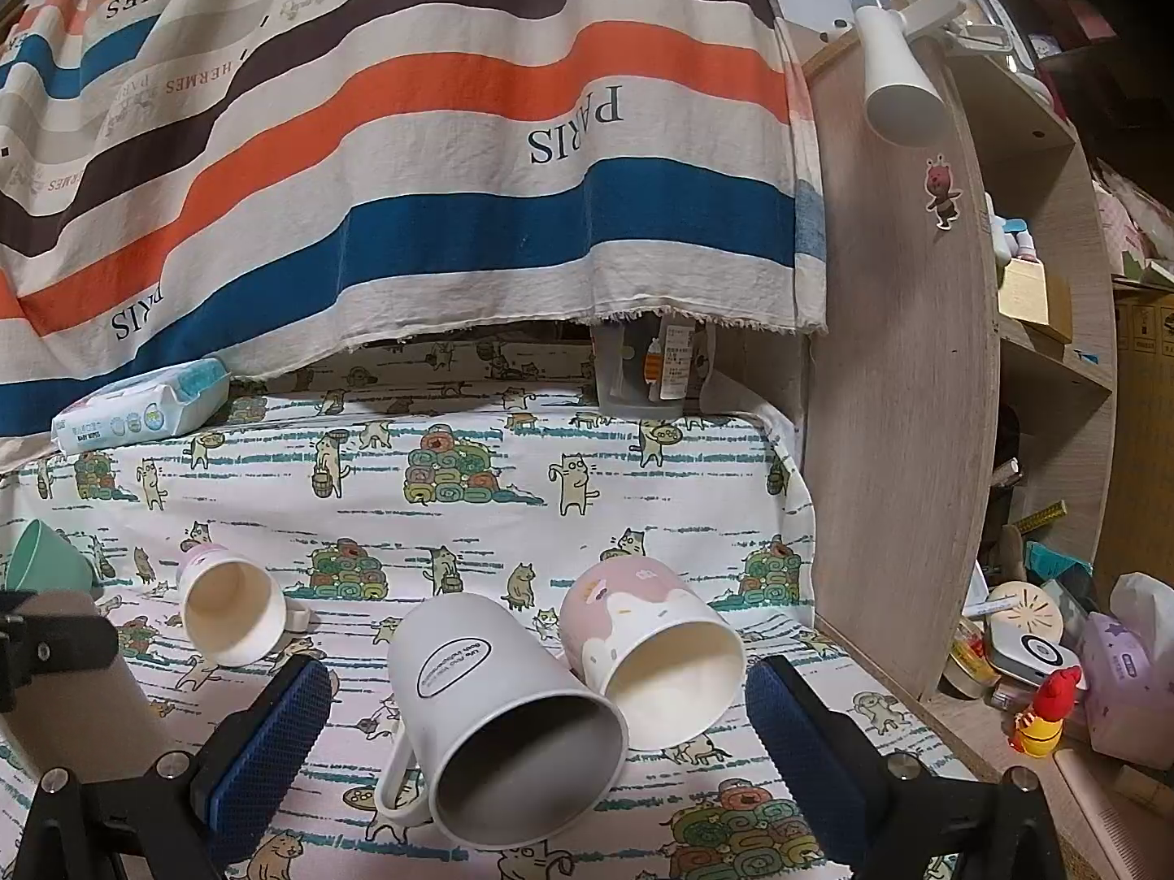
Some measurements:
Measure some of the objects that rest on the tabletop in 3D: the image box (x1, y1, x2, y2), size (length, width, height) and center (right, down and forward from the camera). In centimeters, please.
1. gray mug: [374, 593, 628, 850], [10.5, 8.3, 8.2], [-4.8, 12.2, 17.9] cm

